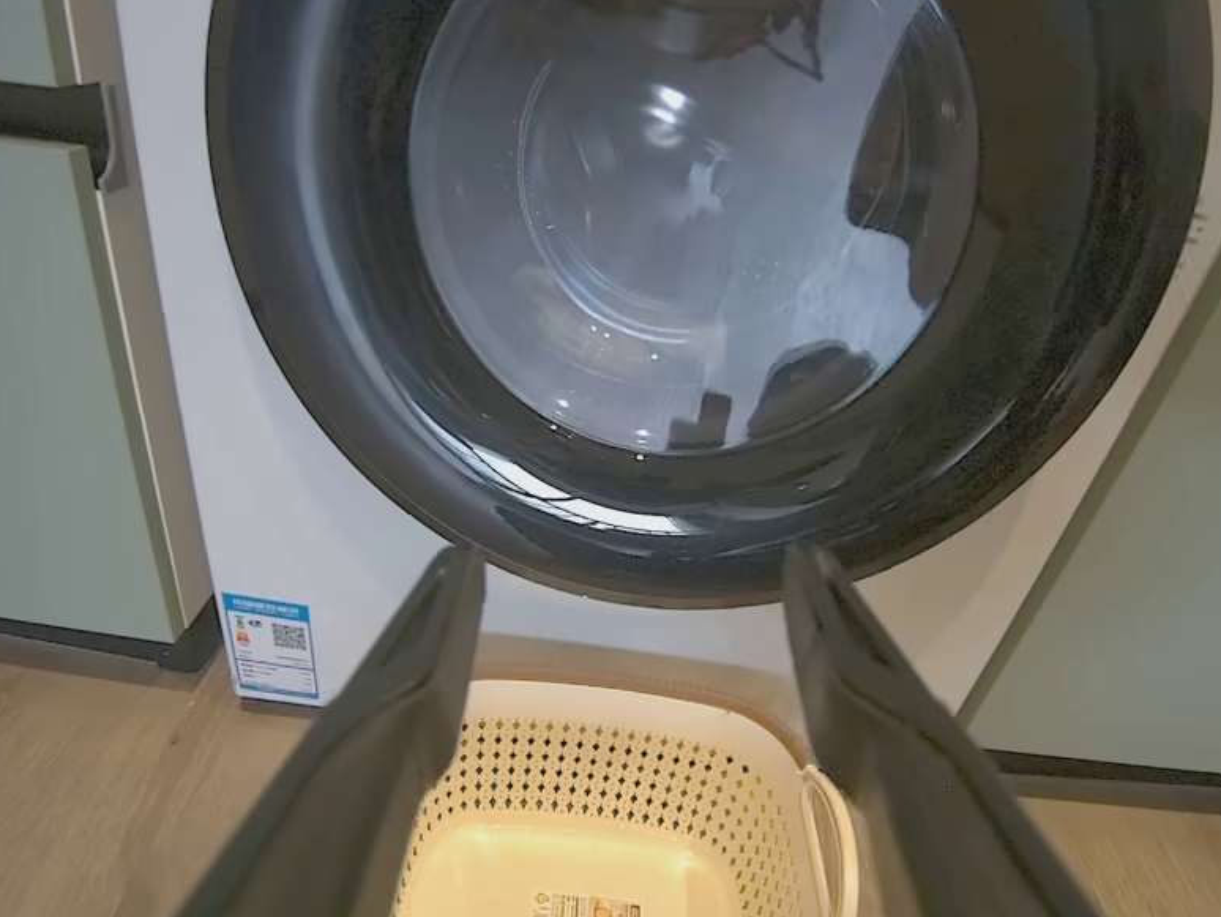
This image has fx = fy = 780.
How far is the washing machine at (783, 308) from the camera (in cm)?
44.4
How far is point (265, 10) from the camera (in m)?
0.336
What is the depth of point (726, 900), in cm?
56.8
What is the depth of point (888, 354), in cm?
43.0
